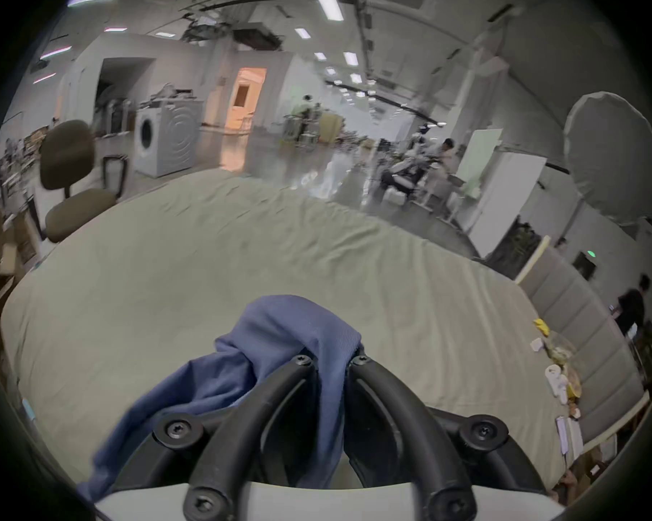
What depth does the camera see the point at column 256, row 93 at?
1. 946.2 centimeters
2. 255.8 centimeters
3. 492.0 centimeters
3. 492.0 centimeters
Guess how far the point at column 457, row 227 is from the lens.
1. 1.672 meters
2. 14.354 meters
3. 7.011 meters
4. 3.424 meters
4. 3.424 meters
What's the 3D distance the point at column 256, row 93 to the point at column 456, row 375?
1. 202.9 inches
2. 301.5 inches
2. 301.5 inches
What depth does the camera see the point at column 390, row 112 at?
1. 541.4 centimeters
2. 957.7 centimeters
1. 541.4 centimeters
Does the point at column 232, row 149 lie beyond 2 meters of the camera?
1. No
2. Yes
2. Yes
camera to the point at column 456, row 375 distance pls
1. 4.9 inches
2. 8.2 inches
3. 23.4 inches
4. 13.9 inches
4. 13.9 inches
